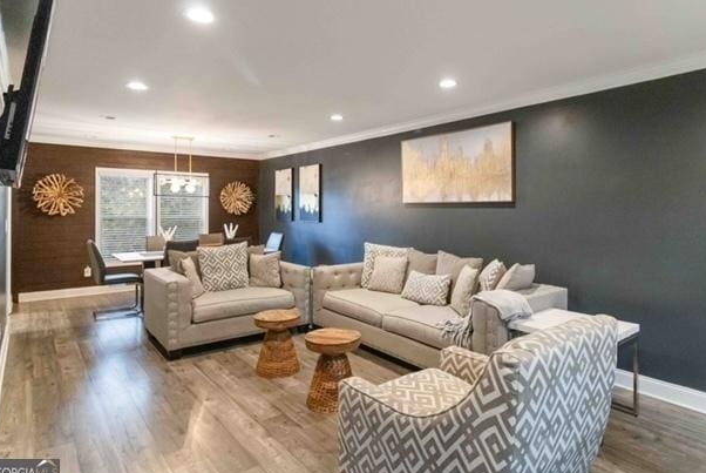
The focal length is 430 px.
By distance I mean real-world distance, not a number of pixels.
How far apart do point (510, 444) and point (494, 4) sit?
6.72ft

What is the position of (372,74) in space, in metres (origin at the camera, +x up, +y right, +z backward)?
(1.28, 0.15, -3.35)

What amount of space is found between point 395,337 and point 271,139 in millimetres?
3932

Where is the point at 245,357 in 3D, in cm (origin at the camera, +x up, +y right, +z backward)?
(-112, -99, -397)

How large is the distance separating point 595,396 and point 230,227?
7107 mm

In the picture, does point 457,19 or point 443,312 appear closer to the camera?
point 457,19

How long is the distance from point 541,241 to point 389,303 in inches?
59.4

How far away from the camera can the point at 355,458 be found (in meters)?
1.92

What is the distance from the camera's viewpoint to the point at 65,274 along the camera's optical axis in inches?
254

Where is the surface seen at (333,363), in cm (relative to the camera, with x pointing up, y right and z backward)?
(-90, -14, -305)

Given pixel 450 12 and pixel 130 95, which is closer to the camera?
pixel 450 12

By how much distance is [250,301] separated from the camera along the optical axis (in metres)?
4.29

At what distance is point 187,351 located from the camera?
4.09 metres

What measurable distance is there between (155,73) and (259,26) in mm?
1349

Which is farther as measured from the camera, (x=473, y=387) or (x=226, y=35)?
(x=226, y=35)

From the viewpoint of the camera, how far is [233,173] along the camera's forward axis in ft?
26.5

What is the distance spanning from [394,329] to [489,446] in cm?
229

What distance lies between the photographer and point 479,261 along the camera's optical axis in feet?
12.9

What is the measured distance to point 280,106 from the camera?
4385 mm

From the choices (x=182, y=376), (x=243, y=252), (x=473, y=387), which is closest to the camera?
(x=473, y=387)

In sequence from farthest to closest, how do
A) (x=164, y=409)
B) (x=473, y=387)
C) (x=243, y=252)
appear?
(x=243, y=252) → (x=164, y=409) → (x=473, y=387)

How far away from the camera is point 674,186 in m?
3.02

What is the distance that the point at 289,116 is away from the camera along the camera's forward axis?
4873mm
